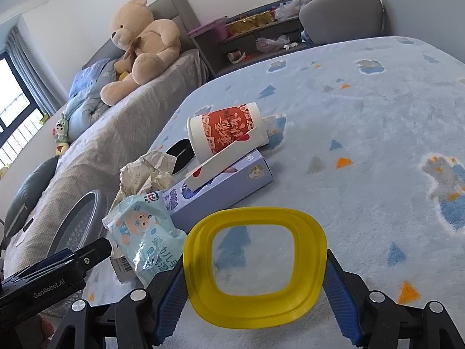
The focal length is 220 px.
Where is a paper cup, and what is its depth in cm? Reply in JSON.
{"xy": [213, 131], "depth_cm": 22.4}
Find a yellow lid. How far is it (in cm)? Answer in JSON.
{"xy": [222, 309], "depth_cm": 10.4}
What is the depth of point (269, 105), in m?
0.331
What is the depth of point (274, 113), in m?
0.305
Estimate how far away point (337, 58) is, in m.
0.380
